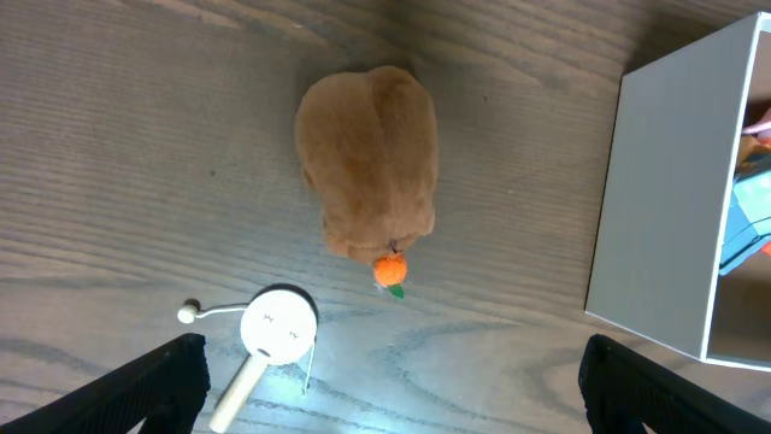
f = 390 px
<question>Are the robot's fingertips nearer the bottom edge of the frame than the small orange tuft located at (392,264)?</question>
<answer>Yes.</answer>
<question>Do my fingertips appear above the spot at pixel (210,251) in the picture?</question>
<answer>No.</answer>
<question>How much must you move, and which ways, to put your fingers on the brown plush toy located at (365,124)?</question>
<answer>1.1cm to the left, 2.8cm up and 12.6cm forward.</answer>
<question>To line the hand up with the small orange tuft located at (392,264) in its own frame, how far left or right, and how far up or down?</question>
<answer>0.2cm to the right and 5.6cm down.</answer>
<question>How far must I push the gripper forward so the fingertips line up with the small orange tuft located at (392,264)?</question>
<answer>12.7cm.</answer>
